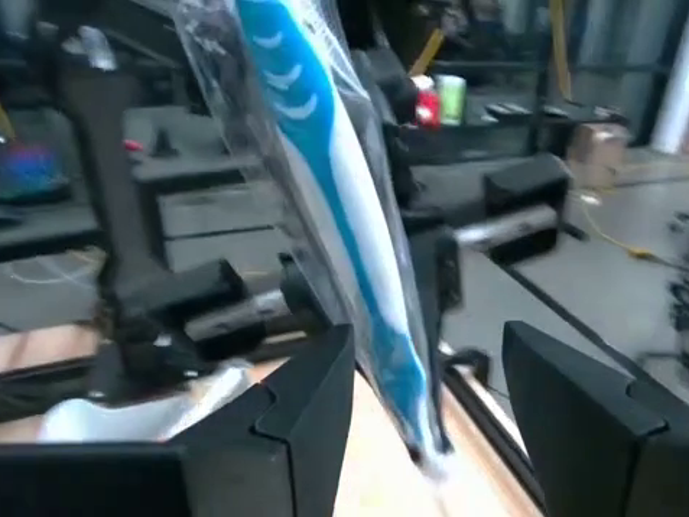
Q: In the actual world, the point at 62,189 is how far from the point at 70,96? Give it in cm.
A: 59
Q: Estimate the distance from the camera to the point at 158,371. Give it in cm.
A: 62
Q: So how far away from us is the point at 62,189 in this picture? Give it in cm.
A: 96
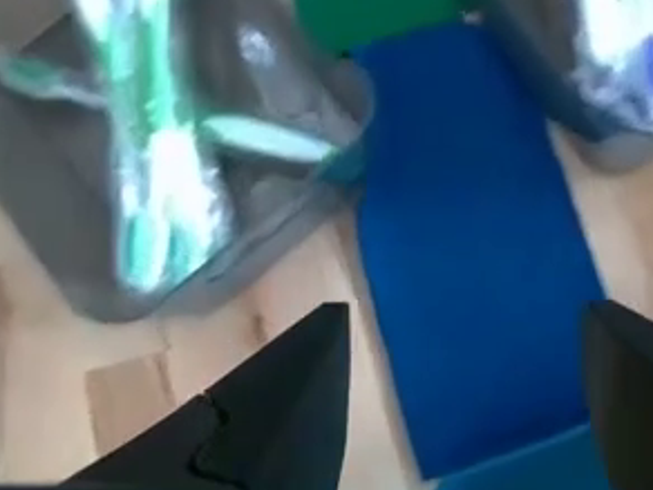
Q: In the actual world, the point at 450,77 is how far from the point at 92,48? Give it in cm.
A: 16
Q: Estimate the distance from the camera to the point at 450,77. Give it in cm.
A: 35
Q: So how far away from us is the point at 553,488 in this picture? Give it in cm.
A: 31
